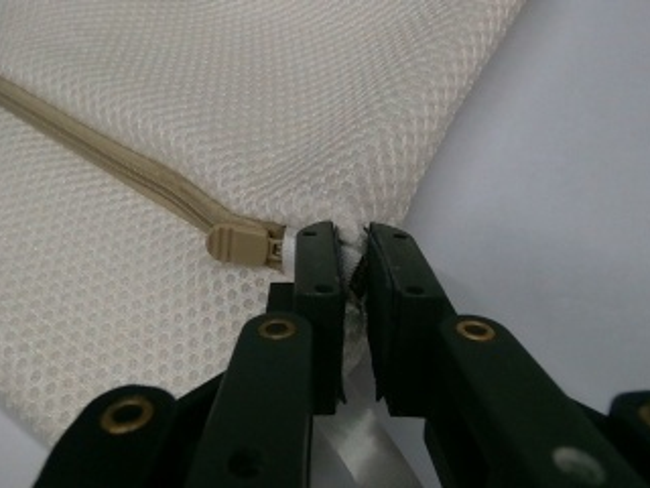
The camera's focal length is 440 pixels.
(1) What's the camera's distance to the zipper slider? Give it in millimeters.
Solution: 102mm
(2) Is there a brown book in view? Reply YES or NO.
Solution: NO
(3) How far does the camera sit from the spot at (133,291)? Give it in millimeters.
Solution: 111mm
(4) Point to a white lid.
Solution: not in view
